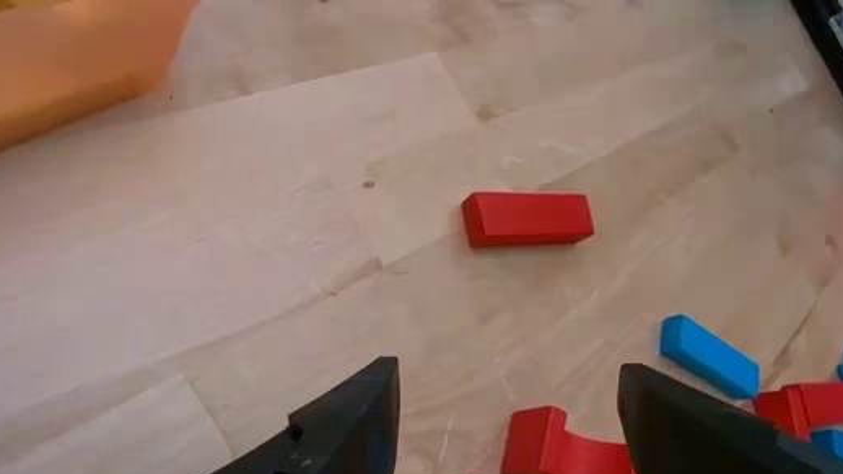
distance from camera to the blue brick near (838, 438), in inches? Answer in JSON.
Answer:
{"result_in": 13.5}
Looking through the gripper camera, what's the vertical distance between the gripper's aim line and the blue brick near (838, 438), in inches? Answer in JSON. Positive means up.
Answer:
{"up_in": -5.9}
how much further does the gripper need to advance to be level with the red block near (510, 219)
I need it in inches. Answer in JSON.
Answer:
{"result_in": 6.7}
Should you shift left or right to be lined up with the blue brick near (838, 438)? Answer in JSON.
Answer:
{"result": "right"}
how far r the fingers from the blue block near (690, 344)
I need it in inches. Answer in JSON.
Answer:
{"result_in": 9.5}
